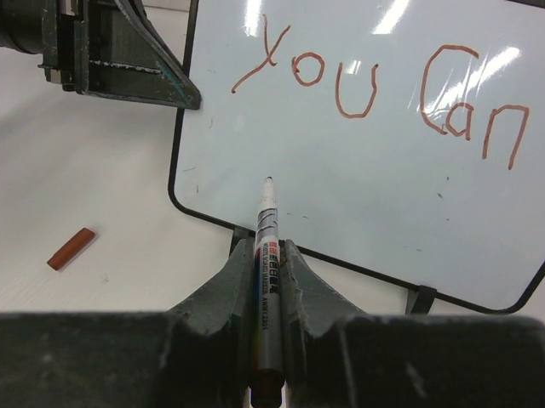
Of the silver marker at (267, 221) and point (513, 162), the one nearer the lens is the silver marker at (267, 221).
Of point (97, 69) and point (352, 272), the one farther from the camera is point (352, 272).
Looking through the camera, point (231, 290) is about 9 centimeters away.
Measured in 3D, the distance from point (97, 69) to the silver marker at (267, 221) is 19 centimeters.
Between point (109, 204) and point (540, 144), the object deeper in the scene is point (109, 204).
The camera's distance to point (11, 35) comes out to 25 centimeters.
distance from point (231, 290) to point (11, 35) is roughly 27 centimeters
